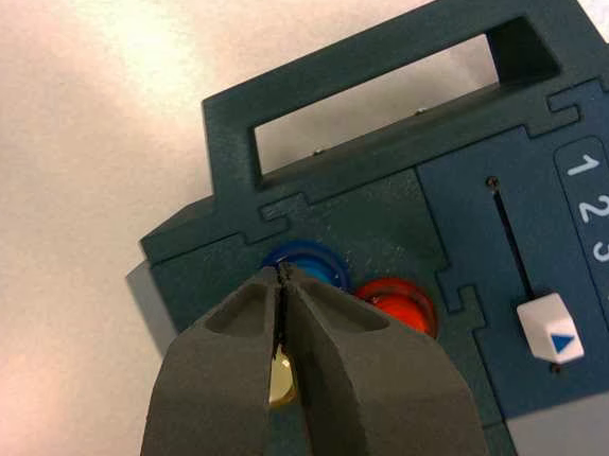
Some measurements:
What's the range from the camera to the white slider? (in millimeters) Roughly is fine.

From the viewpoint of this photo, the white slider is 141 mm away.

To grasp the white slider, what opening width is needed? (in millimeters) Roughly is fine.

The width of the white slider is 16 mm.

